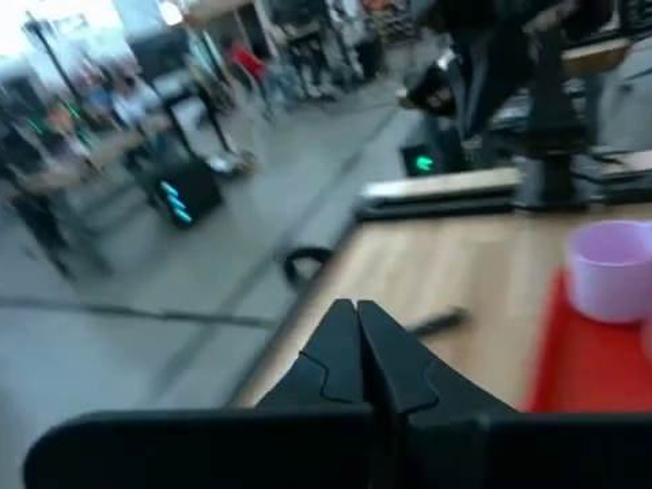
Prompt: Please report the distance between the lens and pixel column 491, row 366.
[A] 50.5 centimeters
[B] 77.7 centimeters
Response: [A] 50.5 centimeters

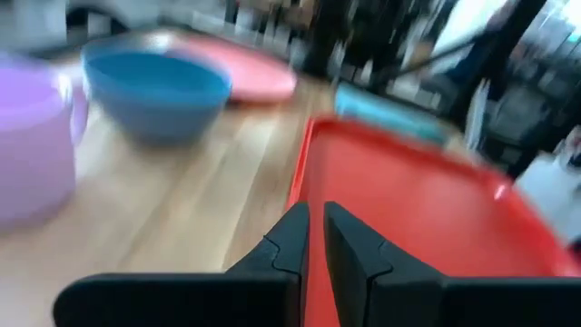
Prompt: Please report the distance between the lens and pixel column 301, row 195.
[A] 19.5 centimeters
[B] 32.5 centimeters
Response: [B] 32.5 centimeters

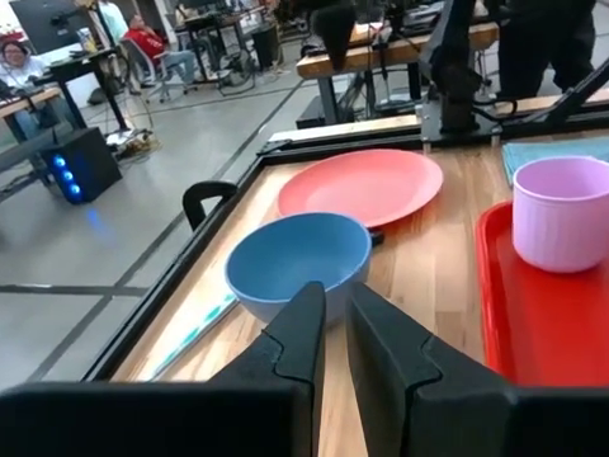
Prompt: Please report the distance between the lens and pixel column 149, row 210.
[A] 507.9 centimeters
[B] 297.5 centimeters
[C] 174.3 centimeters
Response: [B] 297.5 centimeters

